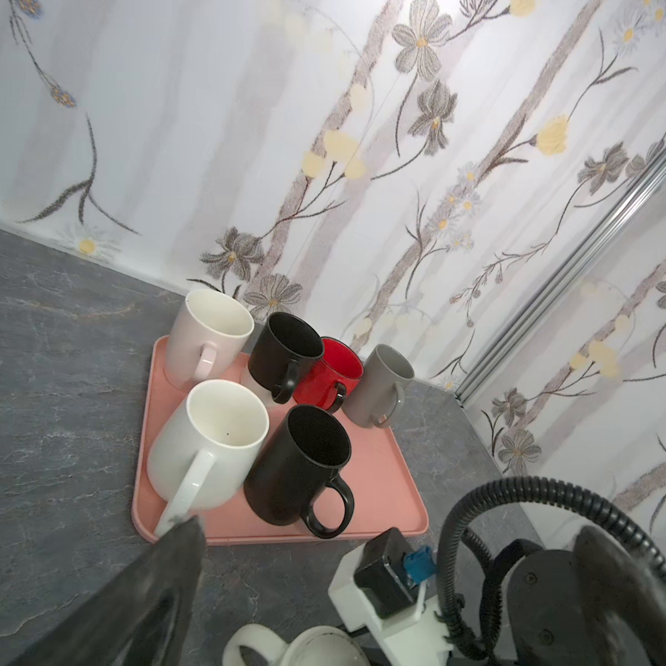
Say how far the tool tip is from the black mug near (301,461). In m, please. 0.299
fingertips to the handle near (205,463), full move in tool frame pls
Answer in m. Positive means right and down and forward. (-0.152, 0.152, 0.177)
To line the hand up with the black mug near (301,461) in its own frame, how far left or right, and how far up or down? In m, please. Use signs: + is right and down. (-0.081, 0.189)
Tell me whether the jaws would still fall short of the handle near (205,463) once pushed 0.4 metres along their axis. no
